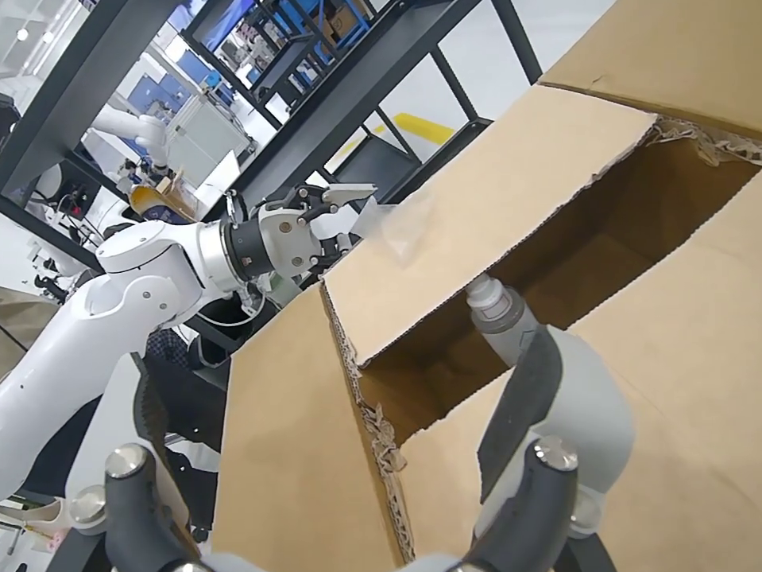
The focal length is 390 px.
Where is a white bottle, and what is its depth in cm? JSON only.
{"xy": [502, 316], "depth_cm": 26.7}
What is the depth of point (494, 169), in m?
0.268
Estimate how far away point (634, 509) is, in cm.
12.7
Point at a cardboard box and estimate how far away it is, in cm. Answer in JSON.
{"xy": [713, 275], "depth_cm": 14.5}
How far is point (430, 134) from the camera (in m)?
1.808
